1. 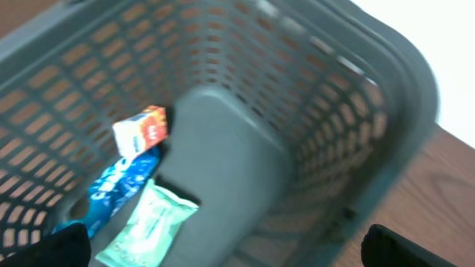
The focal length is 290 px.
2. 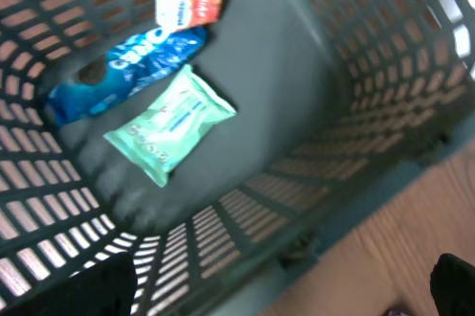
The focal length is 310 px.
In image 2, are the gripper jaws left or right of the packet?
Right
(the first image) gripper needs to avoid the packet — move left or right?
Right
